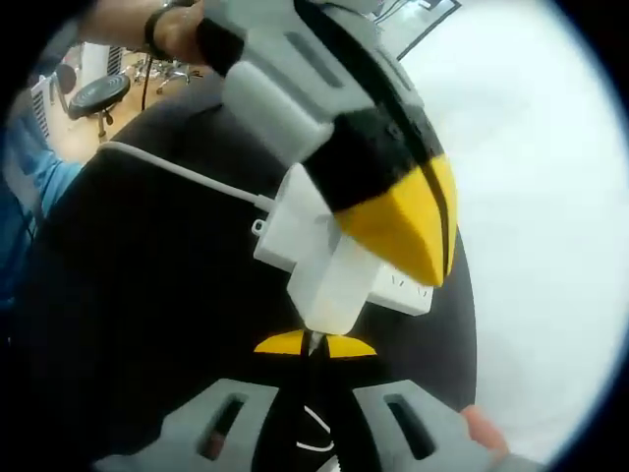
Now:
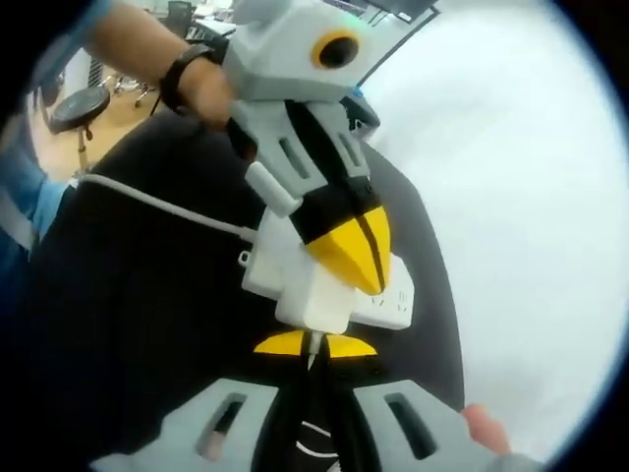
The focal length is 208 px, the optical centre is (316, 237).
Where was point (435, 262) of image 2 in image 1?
[455, 251]
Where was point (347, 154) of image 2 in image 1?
moved
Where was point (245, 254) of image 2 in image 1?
[259, 222]
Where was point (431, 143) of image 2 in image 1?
[454, 132]
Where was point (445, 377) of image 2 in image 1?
[458, 372]
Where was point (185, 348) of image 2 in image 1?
[184, 318]
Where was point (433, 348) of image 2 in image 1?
[449, 341]
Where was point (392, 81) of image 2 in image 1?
[414, 70]
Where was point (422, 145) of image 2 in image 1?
[444, 134]
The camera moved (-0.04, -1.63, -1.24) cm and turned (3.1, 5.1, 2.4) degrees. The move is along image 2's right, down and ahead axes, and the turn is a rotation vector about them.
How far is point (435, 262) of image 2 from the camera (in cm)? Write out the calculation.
Same point in image 1: (455, 251)
Lens distortion: too large to triangulate
Estimated depth: about 45.2 cm
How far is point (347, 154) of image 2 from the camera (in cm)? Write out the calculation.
Same point in image 1: it moved, so can't triangulate
Estimated depth: about 12.1 cm
